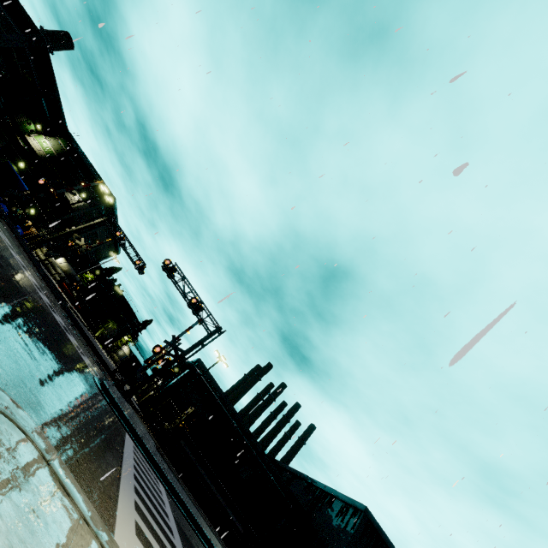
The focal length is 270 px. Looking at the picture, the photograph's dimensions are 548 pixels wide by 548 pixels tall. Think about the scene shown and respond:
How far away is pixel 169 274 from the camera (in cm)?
2541

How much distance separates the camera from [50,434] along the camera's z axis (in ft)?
12.3

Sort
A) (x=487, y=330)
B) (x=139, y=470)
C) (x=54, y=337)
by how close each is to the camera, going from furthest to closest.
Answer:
1. (x=54, y=337)
2. (x=139, y=470)
3. (x=487, y=330)

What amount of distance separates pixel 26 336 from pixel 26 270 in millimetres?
13554

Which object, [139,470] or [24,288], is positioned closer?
[139,470]

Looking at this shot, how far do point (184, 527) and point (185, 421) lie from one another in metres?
18.2

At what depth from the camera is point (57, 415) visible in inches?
179

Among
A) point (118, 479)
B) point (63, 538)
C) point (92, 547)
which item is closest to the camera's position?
point (63, 538)

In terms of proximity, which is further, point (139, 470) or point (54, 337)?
point (54, 337)

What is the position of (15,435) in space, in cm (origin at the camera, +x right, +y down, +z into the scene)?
(-205, 128, 218)

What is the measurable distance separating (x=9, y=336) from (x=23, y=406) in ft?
6.82

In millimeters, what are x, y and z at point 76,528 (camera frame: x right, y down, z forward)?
(-1543, 1992, 2143)

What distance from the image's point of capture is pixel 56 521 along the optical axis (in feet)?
6.37

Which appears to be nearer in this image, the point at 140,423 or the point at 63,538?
the point at 63,538

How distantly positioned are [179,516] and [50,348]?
8.05 m

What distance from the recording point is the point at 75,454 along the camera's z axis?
13.8ft

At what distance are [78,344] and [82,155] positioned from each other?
4755 centimetres

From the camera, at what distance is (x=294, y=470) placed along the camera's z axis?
54906 millimetres

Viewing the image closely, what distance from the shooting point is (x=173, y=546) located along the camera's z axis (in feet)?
20.9

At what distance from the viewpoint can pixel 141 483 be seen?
764 centimetres

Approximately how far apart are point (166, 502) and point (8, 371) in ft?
29.5

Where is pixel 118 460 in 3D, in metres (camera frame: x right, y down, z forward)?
(-3.83, 4.59, 6.75)

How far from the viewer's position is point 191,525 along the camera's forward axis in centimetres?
1153
